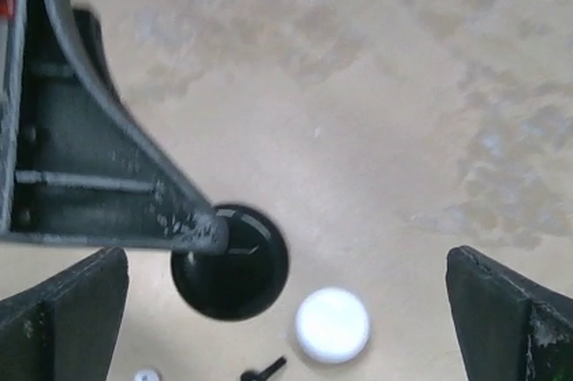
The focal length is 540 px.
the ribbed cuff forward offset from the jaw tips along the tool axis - ribbed cuff not found
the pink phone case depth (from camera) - not in this picture
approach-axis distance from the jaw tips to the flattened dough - no flattened dough visible
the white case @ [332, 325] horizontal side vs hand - right
